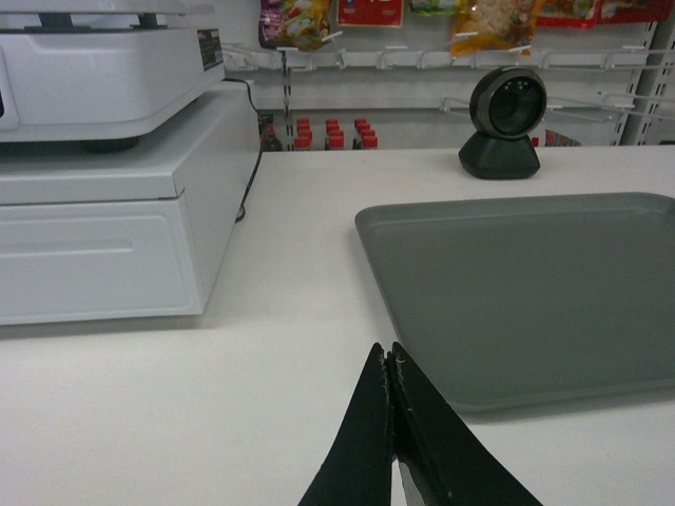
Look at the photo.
Where along the depth axis is the white cash register box at (107, 179), counting from the camera?
A: 23.2 centimetres B: 49.2 centimetres
A
Next, the distance between the white cash register box at (107, 179) and the point at (427, 354).
A: 7.3 centimetres B: 12.5 centimetres C: 21.4 centimetres
C
Depth to the checkout at (212, 423), please.
A: 11.2 centimetres B: 22.6 centimetres C: 45.7 centimetres
B
Along the viewing direction, how far away is the point at (416, 467)?
A: 11.4 centimetres B: 7.4 centimetres
B
